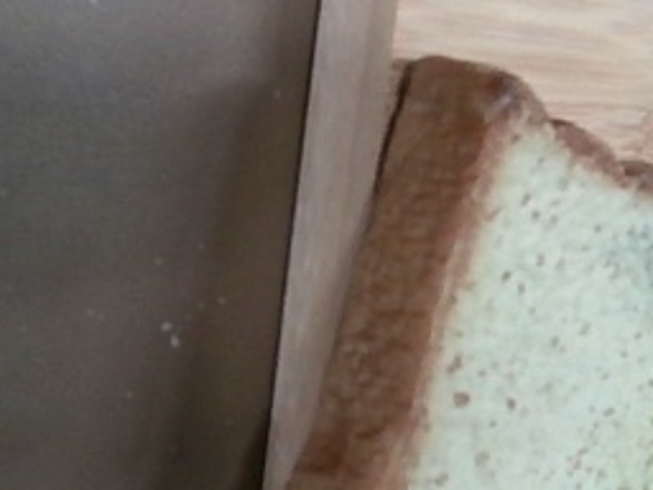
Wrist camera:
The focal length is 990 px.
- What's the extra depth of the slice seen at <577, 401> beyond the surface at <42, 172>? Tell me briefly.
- Something like 4.3 centimeters.
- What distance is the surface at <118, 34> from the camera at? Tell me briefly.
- Its depth is about 13.2 centimeters.
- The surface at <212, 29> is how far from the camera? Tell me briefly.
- About 14.2 centimeters.
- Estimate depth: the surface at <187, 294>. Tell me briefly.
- 15.0 centimeters.
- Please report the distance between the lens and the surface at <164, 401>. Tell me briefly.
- The surface at <164, 401> sits about 15.2 centimeters away.
